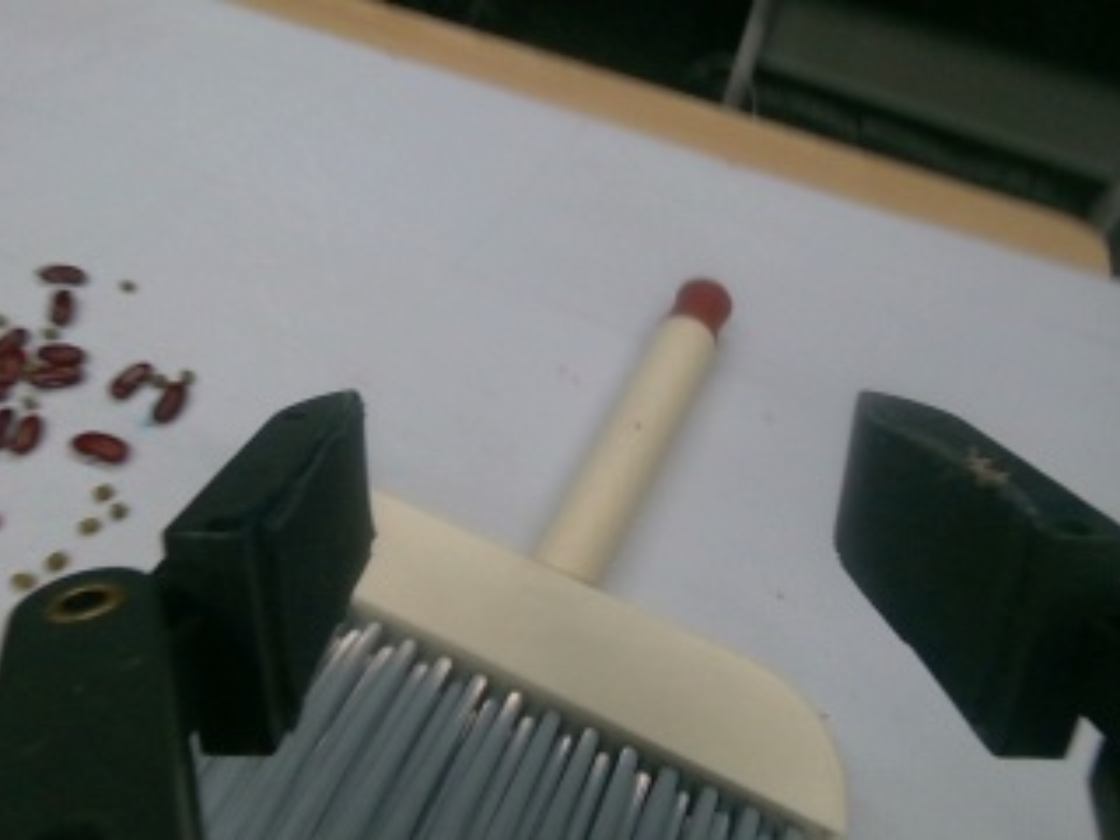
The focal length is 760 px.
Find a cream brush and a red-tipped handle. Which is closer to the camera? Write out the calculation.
Cream brush: pixel (593, 638), depth ≈ 18.5 cm
Red-tipped handle: pixel (642, 421), depth ≈ 25.7 cm
Comparison: 18.5 < 25.7
Answer: cream brush
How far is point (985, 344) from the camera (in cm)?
31.7
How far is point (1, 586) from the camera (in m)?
0.199
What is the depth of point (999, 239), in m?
0.391
